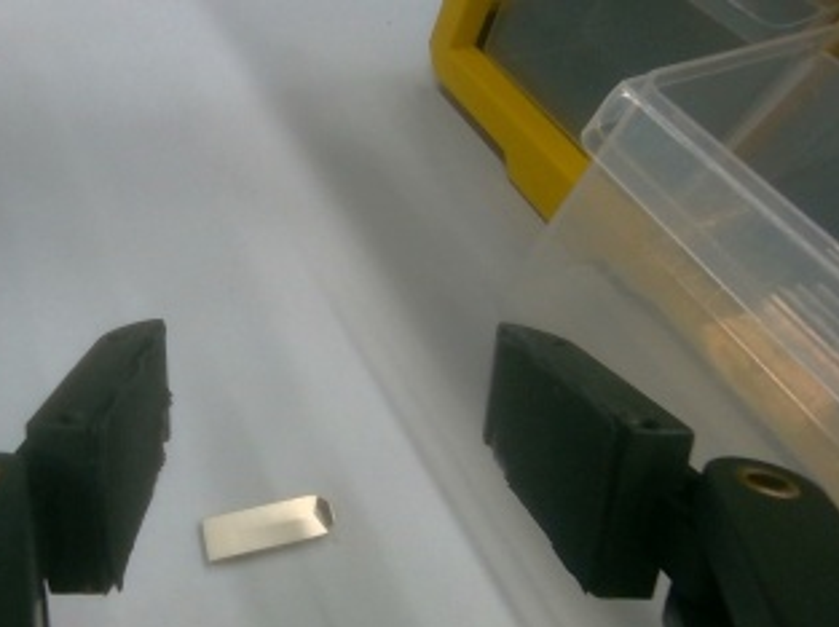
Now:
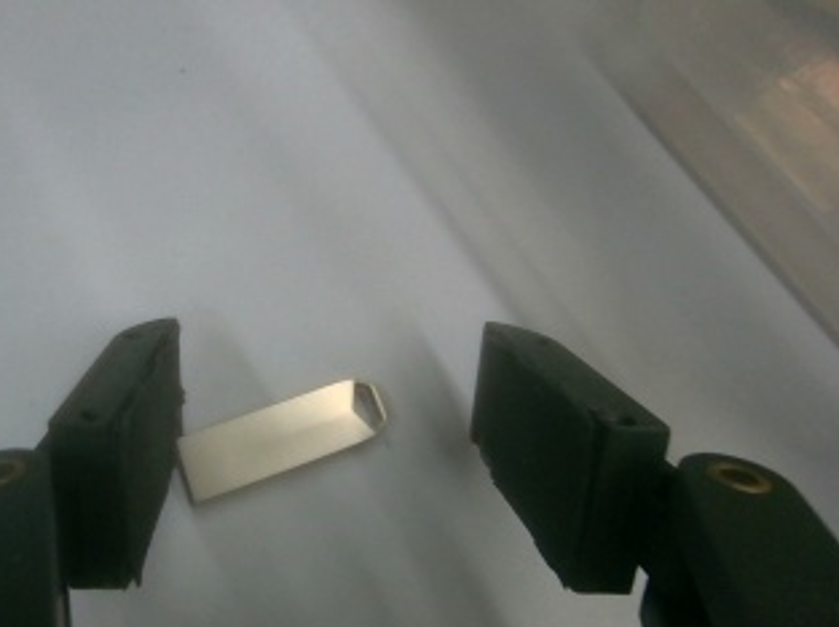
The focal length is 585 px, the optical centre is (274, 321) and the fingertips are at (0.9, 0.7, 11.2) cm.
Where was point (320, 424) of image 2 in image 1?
[293, 521]
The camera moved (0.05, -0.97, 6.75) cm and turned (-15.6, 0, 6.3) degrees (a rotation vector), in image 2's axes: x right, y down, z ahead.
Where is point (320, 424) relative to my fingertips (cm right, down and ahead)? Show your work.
Same point in image 1: (293, 521)
Lens distortion: small
Corrected for the turn = (293, 521) rotated by (15.6, 0, -6.3) degrees = (304, 352)
Disparity in y = 352 − 424 = -72 px
Pixels from centre = 352 − 321 = 31 px
Depth = (focal length × move down − pixels from centre × move ahead) ÷ disparity = (585 × (-0.97) − 31 × 6.75) ÷ (-72) = (-567.45 − 209.25) ÷ (-72) = -776.7 ÷ (-72) = 10.8 cm
Right of the camera = (x − centre x) × depth ÷ focal length = (320 − 274) × 10.8 ÷ 585 = 0.8 cm
Down from the camera = (y − centre y) × depth ÷ focal length = (424 − 321) × 10.8 ÷ 585 = 1.9 cm
Offset = (right, down, depth) − fingertips = (0.8, 1.9, 10.8) − (0.9, 0.7, 11.2) = (-0.1, 1.2, -0.4) cm
Between the fingers? maybe
